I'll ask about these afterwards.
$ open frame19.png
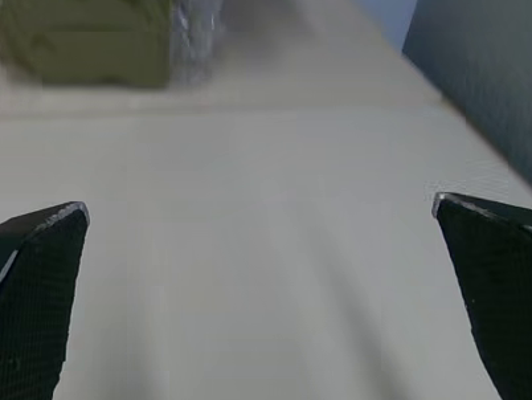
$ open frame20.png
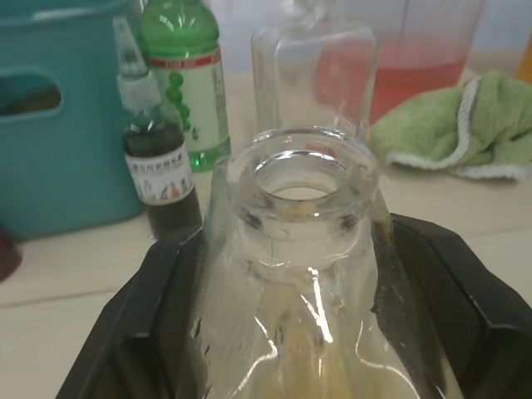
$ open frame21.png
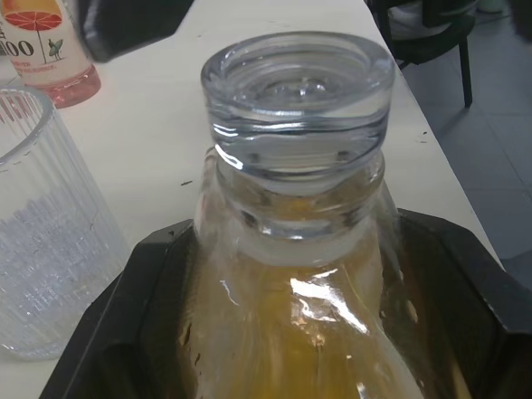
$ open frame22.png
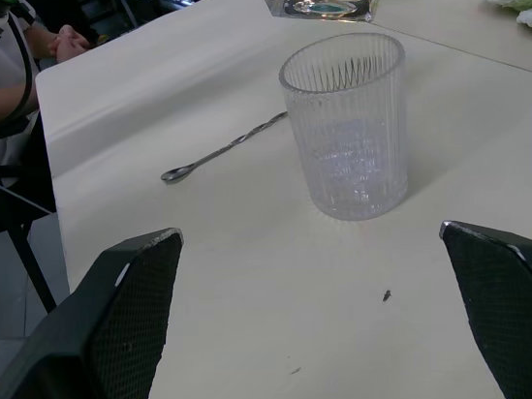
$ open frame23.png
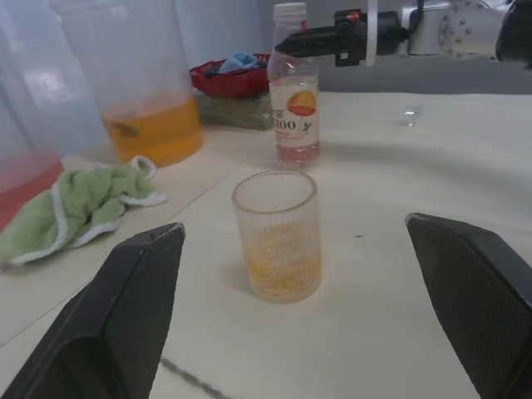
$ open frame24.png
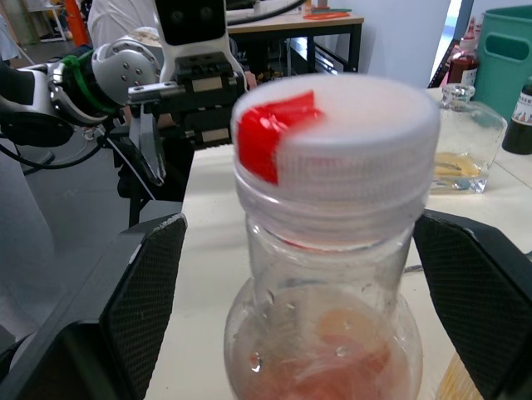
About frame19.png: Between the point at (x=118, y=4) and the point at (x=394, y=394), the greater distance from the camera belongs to the point at (x=118, y=4).
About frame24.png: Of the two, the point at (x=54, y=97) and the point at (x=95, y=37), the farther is the point at (x=95, y=37).
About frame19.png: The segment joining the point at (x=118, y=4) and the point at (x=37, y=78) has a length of 64 mm.
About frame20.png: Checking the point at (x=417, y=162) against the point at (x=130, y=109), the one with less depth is the point at (x=130, y=109).
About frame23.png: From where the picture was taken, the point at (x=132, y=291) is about 65 mm away.
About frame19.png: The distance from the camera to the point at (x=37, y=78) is 277 mm.
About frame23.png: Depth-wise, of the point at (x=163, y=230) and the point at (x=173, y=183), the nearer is the point at (x=163, y=230).
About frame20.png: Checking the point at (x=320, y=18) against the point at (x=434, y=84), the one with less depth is the point at (x=320, y=18).
